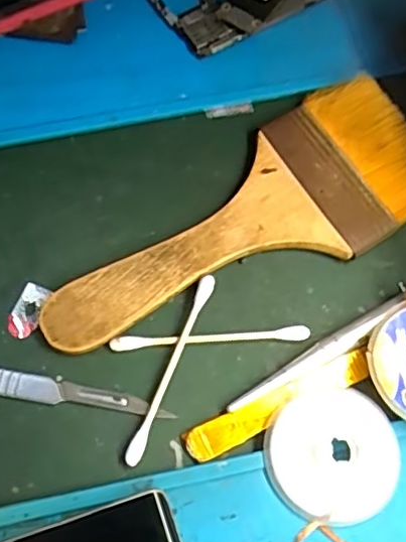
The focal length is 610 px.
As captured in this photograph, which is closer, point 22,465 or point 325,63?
point 22,465

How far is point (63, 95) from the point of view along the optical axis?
9.71 inches

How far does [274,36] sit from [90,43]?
0.251ft

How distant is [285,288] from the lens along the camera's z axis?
22.8 cm

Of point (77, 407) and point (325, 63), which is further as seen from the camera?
point (325, 63)

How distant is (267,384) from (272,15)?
155 millimetres

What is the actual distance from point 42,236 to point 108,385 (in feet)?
0.20

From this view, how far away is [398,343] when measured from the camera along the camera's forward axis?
21.1cm

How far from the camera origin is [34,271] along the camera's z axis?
8.65 inches

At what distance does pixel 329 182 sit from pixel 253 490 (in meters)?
0.12

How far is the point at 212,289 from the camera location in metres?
0.22

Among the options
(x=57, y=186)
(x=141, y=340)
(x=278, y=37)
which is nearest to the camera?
(x=141, y=340)

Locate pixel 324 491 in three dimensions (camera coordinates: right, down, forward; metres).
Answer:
(0.039, 0.071, 0.195)

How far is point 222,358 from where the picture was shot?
21.5 cm

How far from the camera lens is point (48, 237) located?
0.743 ft

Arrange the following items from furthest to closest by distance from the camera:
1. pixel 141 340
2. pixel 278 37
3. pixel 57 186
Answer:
1. pixel 278 37
2. pixel 57 186
3. pixel 141 340

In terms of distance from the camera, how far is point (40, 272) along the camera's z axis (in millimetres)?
220

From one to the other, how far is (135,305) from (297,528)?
9.2 cm

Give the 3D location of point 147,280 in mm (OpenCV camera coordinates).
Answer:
(-20, 4, 218)

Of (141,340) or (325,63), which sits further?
(325,63)

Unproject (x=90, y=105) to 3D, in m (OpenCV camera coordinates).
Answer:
(-0.046, -0.067, 0.247)

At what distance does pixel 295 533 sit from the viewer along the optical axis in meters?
0.19

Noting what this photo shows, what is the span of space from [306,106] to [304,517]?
157 mm
